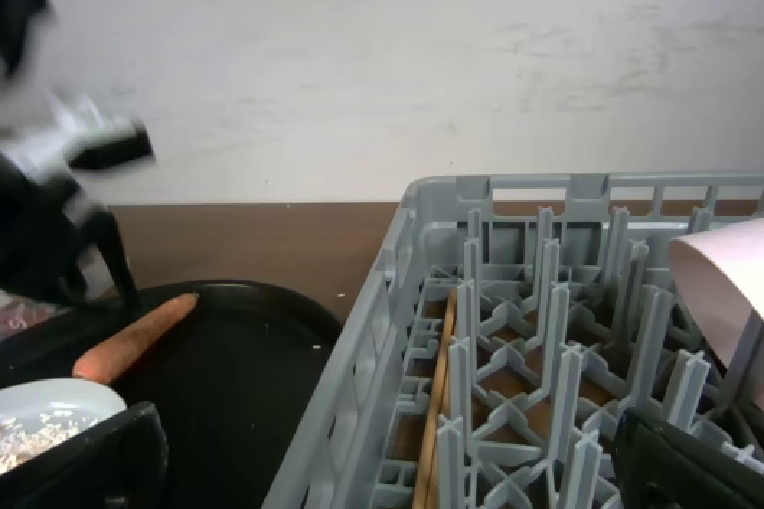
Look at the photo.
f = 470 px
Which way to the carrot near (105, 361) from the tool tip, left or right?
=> left
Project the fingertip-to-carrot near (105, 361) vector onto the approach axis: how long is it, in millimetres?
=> 220
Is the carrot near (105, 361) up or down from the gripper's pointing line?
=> down
